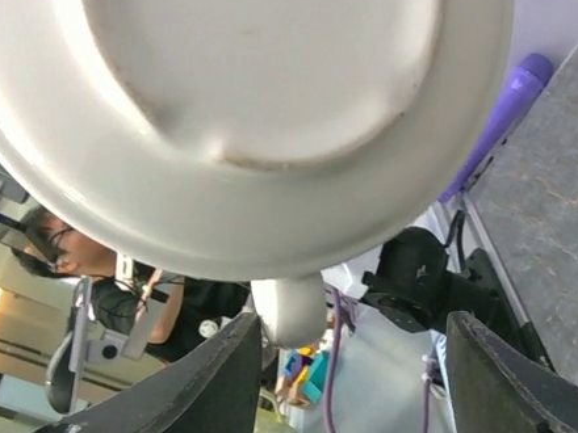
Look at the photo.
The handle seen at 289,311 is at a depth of 12.3 centimeters.
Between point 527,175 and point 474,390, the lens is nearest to point 474,390.
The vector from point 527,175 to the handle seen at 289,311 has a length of 58.1 centimeters.
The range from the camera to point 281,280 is 12.2 centimeters.
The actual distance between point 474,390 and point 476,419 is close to 0.6 centimeters.
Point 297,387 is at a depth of 97.6 centimeters.
